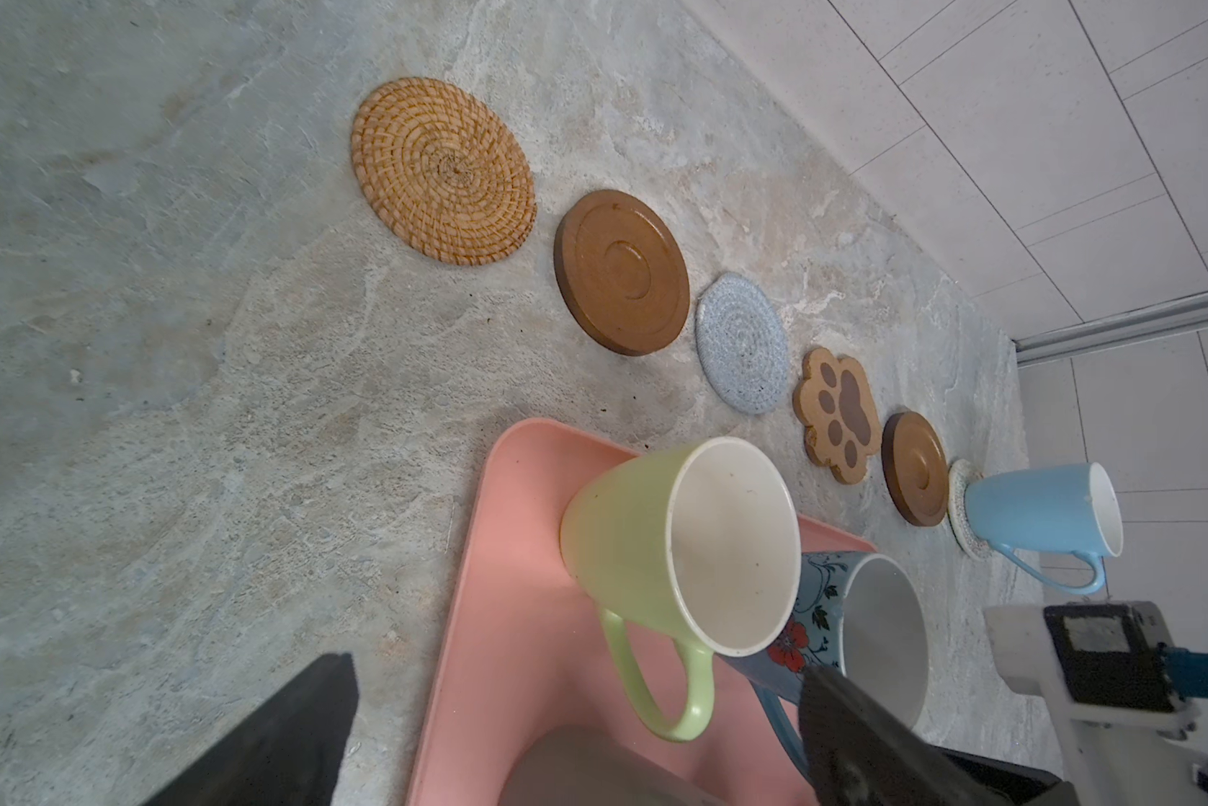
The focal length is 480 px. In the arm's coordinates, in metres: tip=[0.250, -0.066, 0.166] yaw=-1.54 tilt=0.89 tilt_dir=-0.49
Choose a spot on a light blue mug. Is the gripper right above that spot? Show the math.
Light blue mug: at (878, 633)
Spot straight below the gripper: (391, 603)
Offset right in the image: about 0.247 m
Offset up in the image: about -0.022 m
Image right, in the arm's axes = (cos(yaw), sin(yaw)) = (cos(-1.54), sin(-1.54)) = (0.031, -1.000)
Image up, in the arm's axes = (-sin(yaw), cos(yaw)) = (1.000, 0.031)
Move = offset right * image right + offset up * image up = 0.247 * (0.031, -1.000) + (-0.022) * (1.000, 0.031) = (-0.014, -0.248) m
Target = tip + move = (0.250, -0.066) + (-0.014, -0.248) = (0.236, -0.314) m
Length of the move = sqrt((-0.014)^2 + (-0.248)^2) = 0.248 m
Lined up (within 0.02 m)? 0.248 >= 0.02, so no
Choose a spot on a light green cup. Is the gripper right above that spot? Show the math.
Light green cup: at (719, 519)
Spot straight below the gripper: (391, 603)
Offset right in the image: about 0.143 m
Offset up in the image: about 0.036 m
Image right, in the arm's axes = (cos(yaw), sin(yaw)) = (cos(-1.54), sin(-1.54)) = (0.031, -1.000)
Image up, in the arm's axes = (-sin(yaw), cos(yaw)) = (1.000, 0.031)
Move = offset right * image right + offset up * image up = 0.143 * (0.031, -1.000) + 0.036 * (1.000, 0.031) = (0.040, -0.142) m
Target = tip + move = (0.250, -0.066) + (0.040, -0.142) = (0.290, -0.208) m
Length of the move = sqrt(0.040^2 + (-0.142)^2) = 0.148 m
Lined up (within 0.02 m)? 0.148 >= 0.02, so no
